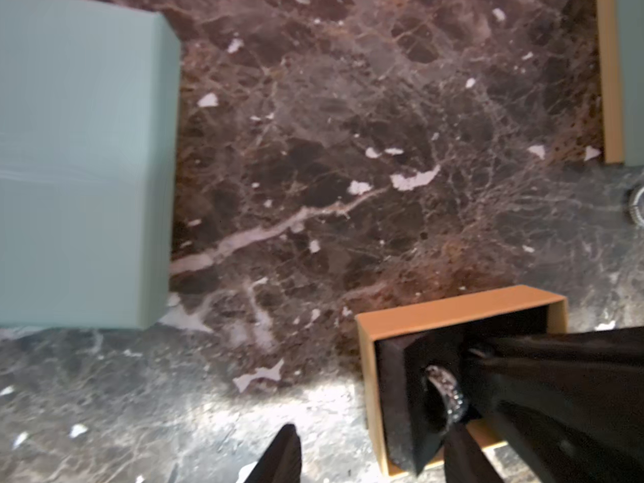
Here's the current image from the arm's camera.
What's the camera's distance to the spot at <71, 336>?
A: 12.7cm
B: 1.8cm
C: 6.6cm
D: 3.4cm
A
Could you estimate how far the spot at <81, 39> is from the camera?
A: 27.4cm
B: 5.7cm
C: 9.6cm
D: 16.2cm
C
How distant is the spot at <68, 444> from the spot at <351, 207>?
A: 6.3cm
B: 12.5cm
B
Length of the straight line joining the spot at <347, 324> and the spot at <572, 100>?
A: 13.5cm
B: 22.2cm
C: 5.0cm
D: 8.2cm
A
Is it more than 9.3cm from the camera to the spot at <68, 444>?
A: No
B: Yes
B
I want to know how far the spot at <503, 90> is from the spot at <71, 336>.
A: 18.3cm
B: 9.9cm
C: 5.3cm
A
